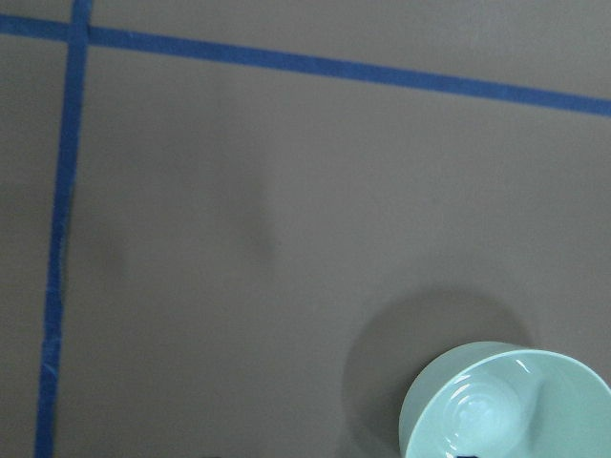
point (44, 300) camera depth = 0.238m
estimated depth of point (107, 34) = 0.231m
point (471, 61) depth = 0.253m
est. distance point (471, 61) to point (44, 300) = 0.270m
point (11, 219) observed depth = 0.233m
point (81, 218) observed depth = 0.237m
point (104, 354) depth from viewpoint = 0.244m
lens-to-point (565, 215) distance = 0.268m
